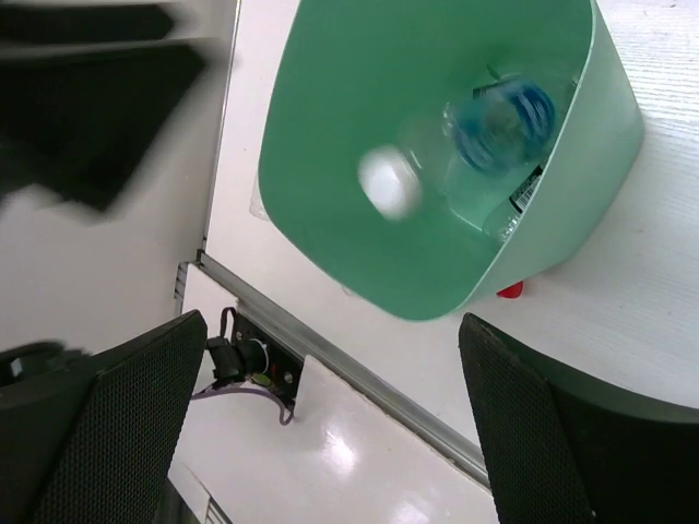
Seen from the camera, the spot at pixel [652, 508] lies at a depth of 5.9 centimetres.
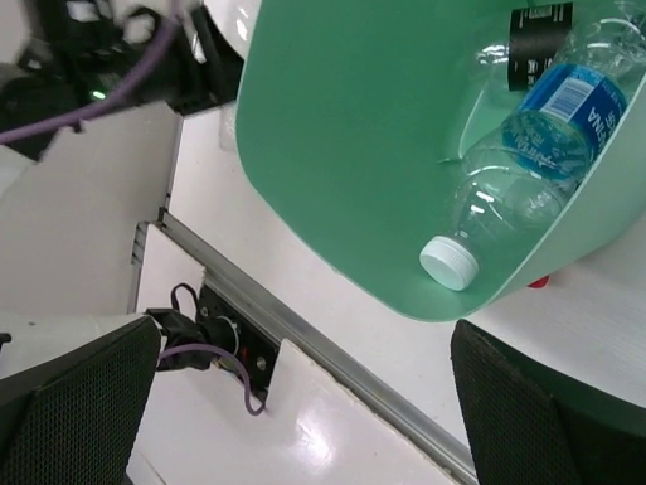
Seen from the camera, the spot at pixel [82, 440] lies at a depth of 10.0 centimetres.
